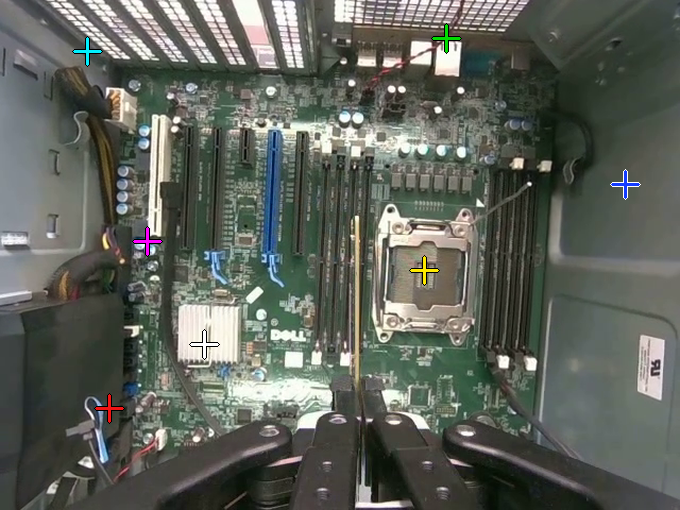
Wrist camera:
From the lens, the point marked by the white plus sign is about 308 millimeters away.
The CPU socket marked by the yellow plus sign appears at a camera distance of 313 millimeters.
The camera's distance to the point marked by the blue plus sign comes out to 239 millimeters.
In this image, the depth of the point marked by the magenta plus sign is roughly 308 millimeters.
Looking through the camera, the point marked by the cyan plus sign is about 274 millimeters away.
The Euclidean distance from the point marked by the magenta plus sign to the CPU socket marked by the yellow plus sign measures 207 millimeters.
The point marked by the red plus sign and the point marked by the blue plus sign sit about 350 millimeters from each other.
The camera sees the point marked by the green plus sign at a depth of 278 millimeters.
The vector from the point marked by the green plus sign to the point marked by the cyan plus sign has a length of 239 millimeters.
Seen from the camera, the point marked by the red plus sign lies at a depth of 275 millimeters.
